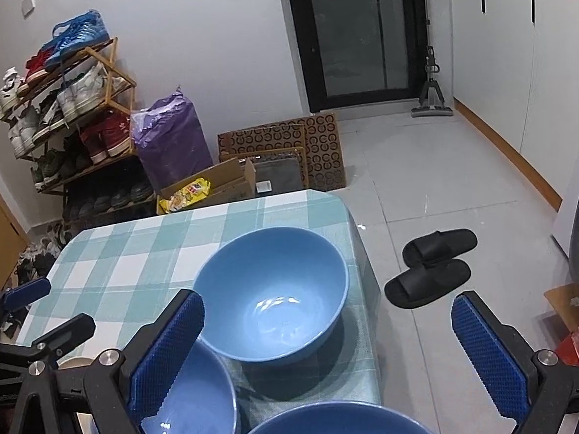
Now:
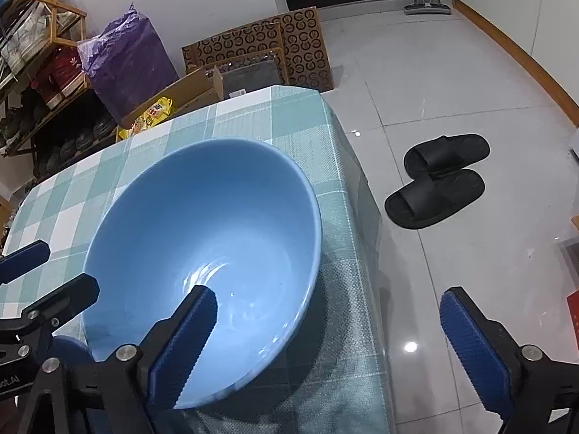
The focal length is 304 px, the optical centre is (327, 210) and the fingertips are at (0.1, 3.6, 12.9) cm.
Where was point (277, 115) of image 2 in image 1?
[312, 212]
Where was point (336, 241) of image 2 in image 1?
[351, 295]
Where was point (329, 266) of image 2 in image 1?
[346, 308]
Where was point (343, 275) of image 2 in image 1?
[356, 315]
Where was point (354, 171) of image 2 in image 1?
[362, 256]
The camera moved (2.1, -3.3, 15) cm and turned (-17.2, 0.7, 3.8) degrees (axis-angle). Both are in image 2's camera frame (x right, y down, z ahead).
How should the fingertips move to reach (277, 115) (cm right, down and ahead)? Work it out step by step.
In image 1: (312, 212)
Lens distortion: too large to triangulate
Estimated depth: about 33.9 cm
Right of the camera: about -5.8 cm
Down from the camera: about -11.1 cm
Offset = (right, down, depth) - fingertips = (-5.8, -11.1, 33.9) - (0.1, 3.6, 12.9) = (-5.9, -14.7, 21.0) cm
Would the fingertips close on that exact spot? no
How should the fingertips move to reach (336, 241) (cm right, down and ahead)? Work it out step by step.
In image 1: (351, 295)
Lens distortion: too large to triangulate
Estimated depth: about 23.7 cm
Right of the camera = (x - centre x) * depth / focal length = (336 - 327) * 23.7 / 304 = 0.7 cm
Down from the camera = (y - centre y) * depth / focal length = (241 - 210) * 23.7 / 304 = 2.4 cm
Offset = (right, down, depth) - fingertips = (0.7, 2.4, 23.7) - (0.1, 3.6, 12.9) = (0.6, -1.2, 10.8) cm
Would the fingertips close on that exact spot? no
